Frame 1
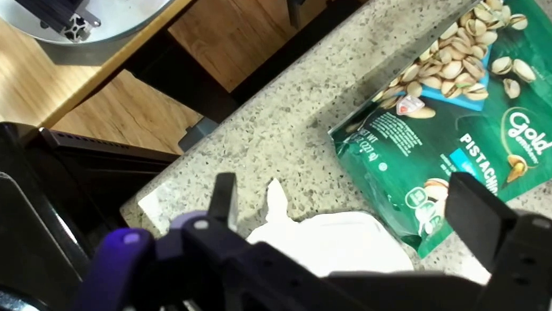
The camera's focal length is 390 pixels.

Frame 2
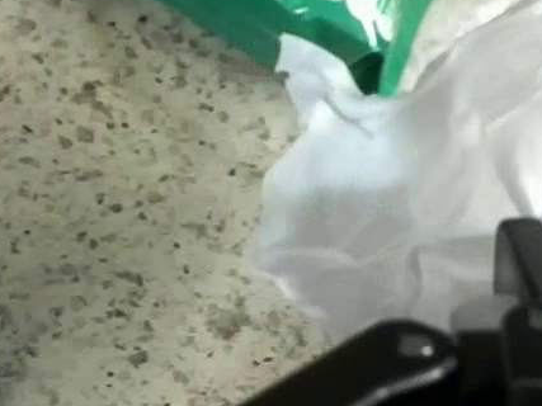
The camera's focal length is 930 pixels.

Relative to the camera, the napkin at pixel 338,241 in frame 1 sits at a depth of 31.0 centimetres.
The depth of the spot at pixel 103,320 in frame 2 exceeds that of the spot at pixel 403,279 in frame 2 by 13.2 centimetres.
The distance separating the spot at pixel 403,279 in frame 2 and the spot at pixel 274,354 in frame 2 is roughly 15.5 centimetres.
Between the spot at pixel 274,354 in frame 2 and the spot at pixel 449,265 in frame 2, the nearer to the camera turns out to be the spot at pixel 449,265 in frame 2.
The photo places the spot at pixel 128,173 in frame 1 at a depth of 41.7 centimetres.
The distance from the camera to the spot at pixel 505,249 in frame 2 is 15.3 centimetres.
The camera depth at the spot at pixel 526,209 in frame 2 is 16.3 centimetres.
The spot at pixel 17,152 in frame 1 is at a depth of 29.1 centimetres.
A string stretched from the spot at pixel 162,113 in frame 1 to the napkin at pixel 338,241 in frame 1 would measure 99.0 centimetres.
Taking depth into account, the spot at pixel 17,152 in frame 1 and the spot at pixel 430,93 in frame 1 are 30.8 centimetres apart.
